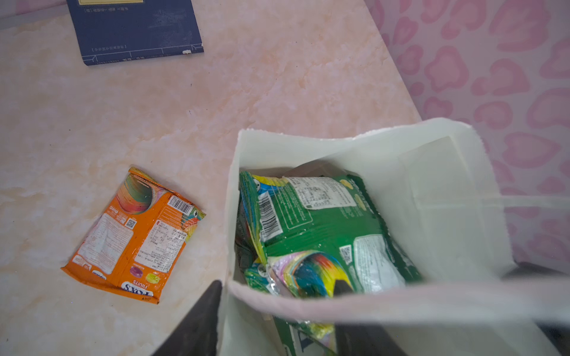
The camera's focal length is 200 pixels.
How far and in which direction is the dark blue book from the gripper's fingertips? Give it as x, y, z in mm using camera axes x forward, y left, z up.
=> (235, 253, 278)
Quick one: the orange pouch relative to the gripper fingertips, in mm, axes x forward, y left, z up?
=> (184, 214, -57)
